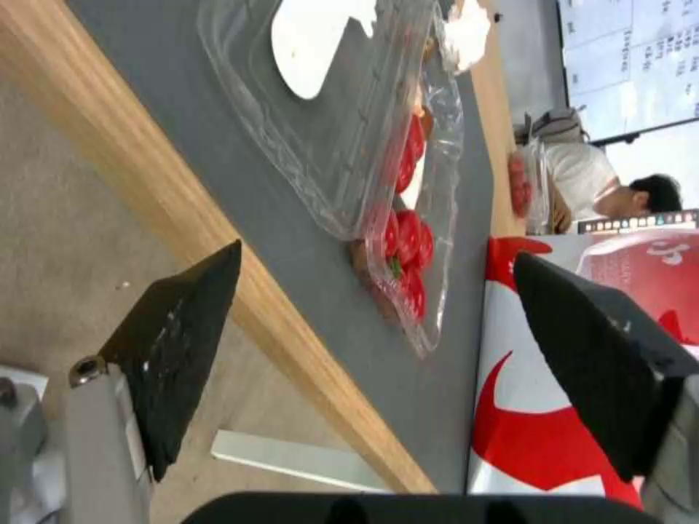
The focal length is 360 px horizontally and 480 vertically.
The surface at (116, 36) is at a depth of 11.2cm.
The surface at (561, 121) is at a depth of 212.5cm.
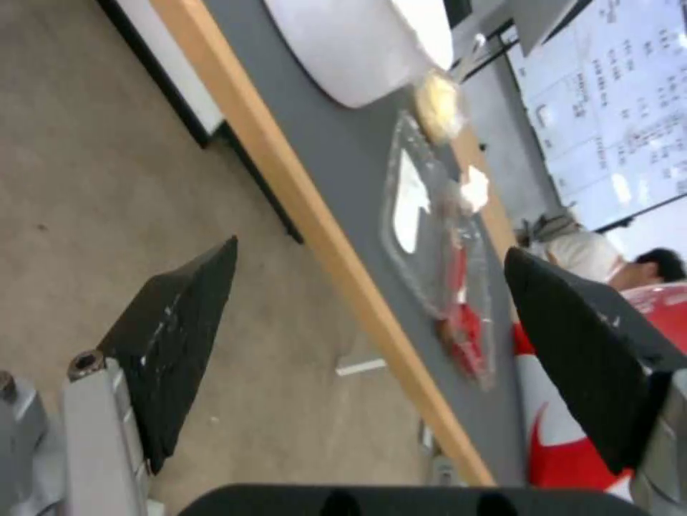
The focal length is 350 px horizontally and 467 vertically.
The surface at (580, 201) is at a depth of 316.1cm.
The surface at (553, 59) is at a depth of 263.6cm.
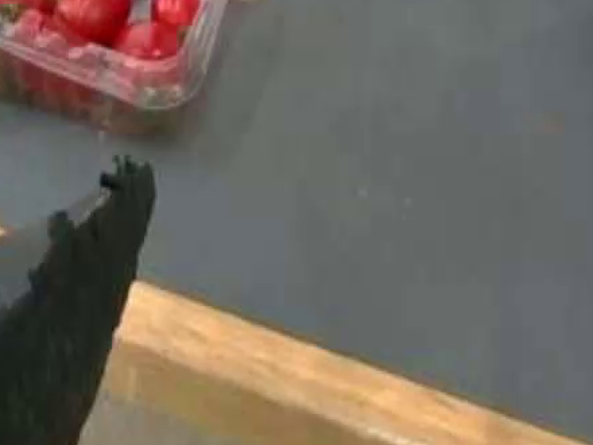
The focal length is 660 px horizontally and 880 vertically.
The surface at (450, 136) is at a depth of 28.2cm.
The surface at (516, 12) is at a depth of 35.8cm.
